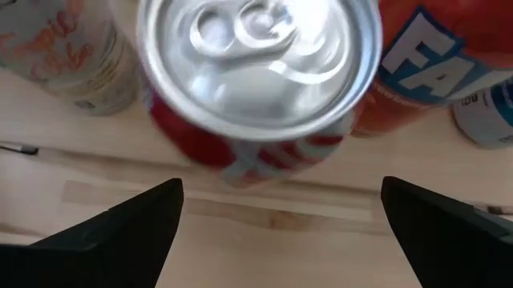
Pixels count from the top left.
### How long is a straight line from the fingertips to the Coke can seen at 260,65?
Approx. 5.7 cm

